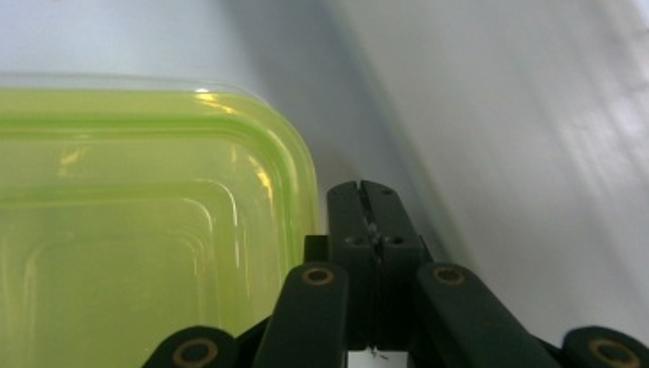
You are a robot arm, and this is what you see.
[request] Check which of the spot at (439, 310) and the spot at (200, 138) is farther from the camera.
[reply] the spot at (200, 138)
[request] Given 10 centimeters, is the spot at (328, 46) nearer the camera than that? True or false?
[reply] false
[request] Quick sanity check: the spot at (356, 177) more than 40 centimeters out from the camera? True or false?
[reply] false
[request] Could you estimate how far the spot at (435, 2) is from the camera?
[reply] 16.3 centimeters
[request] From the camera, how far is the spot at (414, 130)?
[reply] 14.9 centimeters
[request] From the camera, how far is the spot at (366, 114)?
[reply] 16.1 centimeters
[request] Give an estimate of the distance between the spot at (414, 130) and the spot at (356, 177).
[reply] 2.9 centimeters
